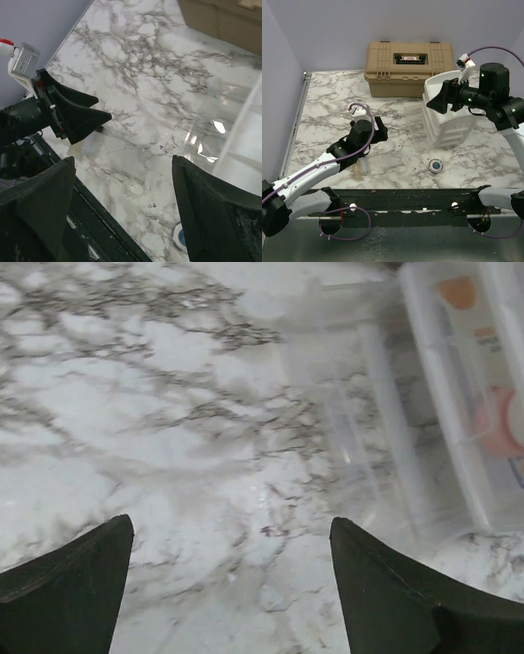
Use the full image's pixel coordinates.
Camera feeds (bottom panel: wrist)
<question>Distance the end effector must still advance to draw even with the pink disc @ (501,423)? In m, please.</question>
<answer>Approximately 0.153 meters</answer>
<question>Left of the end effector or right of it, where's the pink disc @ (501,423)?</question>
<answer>Right</answer>
